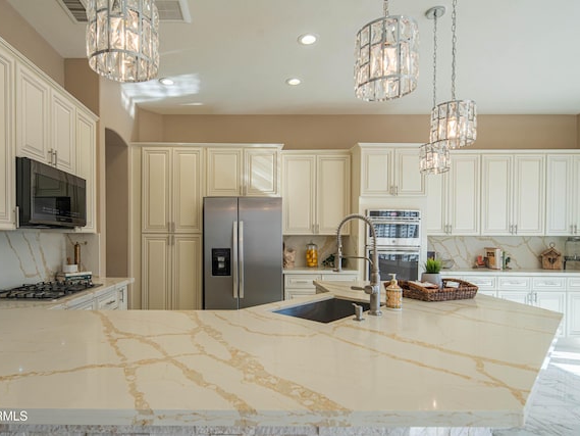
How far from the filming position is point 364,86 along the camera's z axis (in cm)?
137

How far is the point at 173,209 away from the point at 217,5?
2.32 metres

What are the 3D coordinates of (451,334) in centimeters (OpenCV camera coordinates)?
(63, 46, 126)

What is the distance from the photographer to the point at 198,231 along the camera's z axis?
384cm

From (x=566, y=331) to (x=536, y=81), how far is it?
113 inches

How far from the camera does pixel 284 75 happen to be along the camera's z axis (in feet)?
10.7

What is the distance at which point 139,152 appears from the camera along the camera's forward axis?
3842 mm

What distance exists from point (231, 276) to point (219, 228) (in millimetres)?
570

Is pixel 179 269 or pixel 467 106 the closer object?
pixel 467 106

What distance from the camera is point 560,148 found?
14.7 feet

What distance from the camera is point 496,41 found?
2711mm

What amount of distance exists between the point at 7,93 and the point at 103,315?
58.1 inches

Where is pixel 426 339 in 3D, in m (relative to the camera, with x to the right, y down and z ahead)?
(0.51, 0.45, 1.19)

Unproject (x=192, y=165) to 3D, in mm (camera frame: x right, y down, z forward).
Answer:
(-1219, -645, 3881)

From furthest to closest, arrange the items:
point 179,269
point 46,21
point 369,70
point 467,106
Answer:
point 179,269 > point 46,21 > point 467,106 > point 369,70

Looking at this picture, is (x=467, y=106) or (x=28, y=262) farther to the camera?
(x=28, y=262)

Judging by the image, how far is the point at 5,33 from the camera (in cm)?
220

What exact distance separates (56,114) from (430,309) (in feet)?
9.29

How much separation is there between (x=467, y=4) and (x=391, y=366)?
252 centimetres

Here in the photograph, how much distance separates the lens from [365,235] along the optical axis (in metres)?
3.82

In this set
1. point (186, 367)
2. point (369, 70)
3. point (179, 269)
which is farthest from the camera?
point (179, 269)

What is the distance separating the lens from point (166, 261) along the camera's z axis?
3.80 meters

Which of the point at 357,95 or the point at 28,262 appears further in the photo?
the point at 28,262
